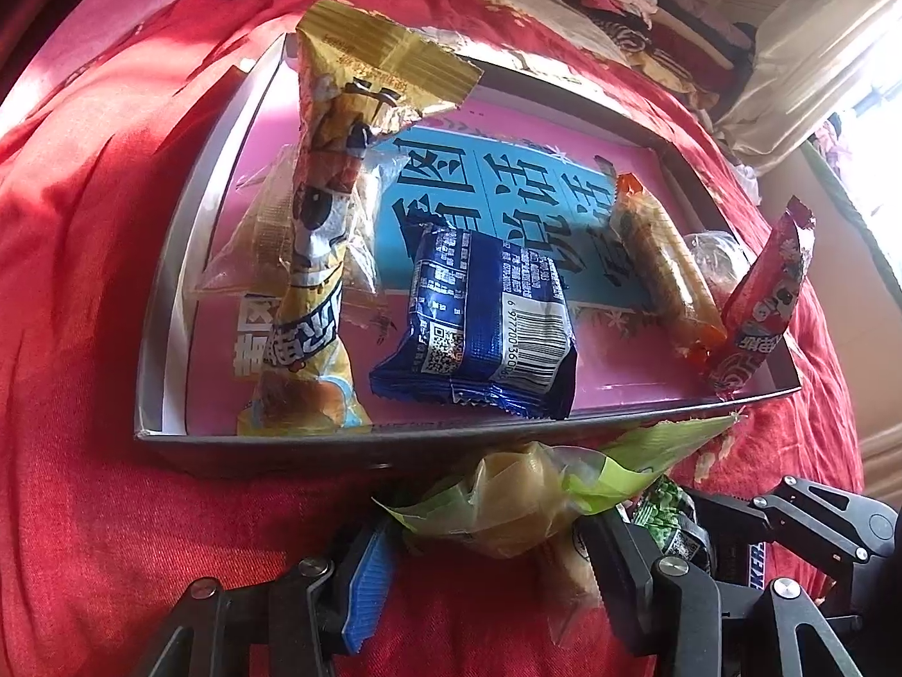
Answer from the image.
<question>If a sonar at the camera pinged, whose echo would come back first, the long yellow foil pack at (321,237) or the flat blue foil pack at (486,334)?</question>
<answer>the long yellow foil pack</answer>
<question>Which fits the blank to make this true, farther from or closer to: 'the long yellow foil pack at (321,237) is ___ the camera than the red tube-shaped pack at (762,299)'?</question>
<answer>closer to</answer>
<question>Would pushing the flat blue foil pack at (486,334) toward the red tube-shaped pack at (762,299) send it rightward in this image?</question>
<answer>yes</answer>
<question>Between the claim that the flat blue foil pack at (486,334) is further left than the long yellow foil pack at (321,237) and the claim that the long yellow foil pack at (321,237) is further left than the flat blue foil pack at (486,334), which is correct, the first claim or the second claim?</question>
<answer>the second claim</answer>
<question>Dragging the red tube-shaped pack at (762,299) to the left in the image: toward the centre or away from the centre?</question>
<answer>toward the centre</answer>
